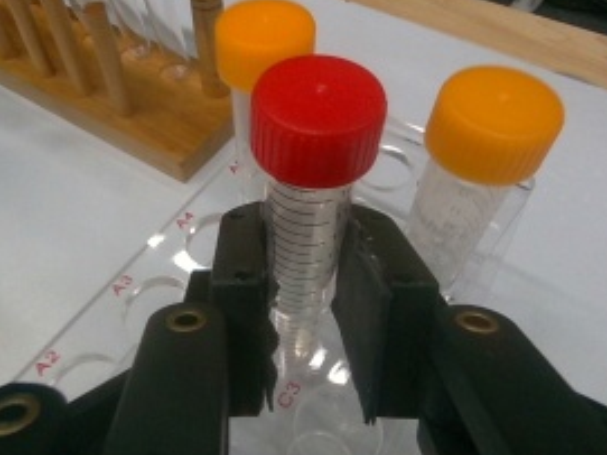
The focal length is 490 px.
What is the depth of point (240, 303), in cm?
7.4
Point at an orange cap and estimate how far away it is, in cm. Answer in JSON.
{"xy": [493, 124], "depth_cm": 7.9}
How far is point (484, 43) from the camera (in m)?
0.335
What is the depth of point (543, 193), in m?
0.227
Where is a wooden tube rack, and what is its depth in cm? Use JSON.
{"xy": [155, 113], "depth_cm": 24.2}
